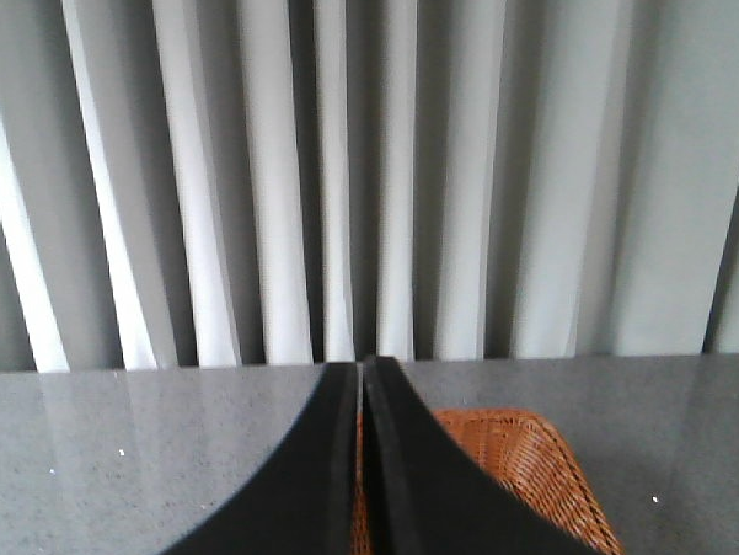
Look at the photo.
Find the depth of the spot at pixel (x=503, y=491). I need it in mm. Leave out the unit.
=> 72
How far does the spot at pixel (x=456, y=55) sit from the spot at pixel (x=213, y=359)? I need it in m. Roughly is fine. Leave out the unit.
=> 0.49
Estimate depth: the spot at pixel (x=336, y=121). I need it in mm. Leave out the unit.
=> 678
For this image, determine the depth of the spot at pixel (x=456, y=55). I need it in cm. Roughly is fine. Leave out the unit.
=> 66
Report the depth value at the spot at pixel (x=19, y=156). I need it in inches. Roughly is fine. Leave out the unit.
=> 27
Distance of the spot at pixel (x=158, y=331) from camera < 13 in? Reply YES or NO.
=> NO
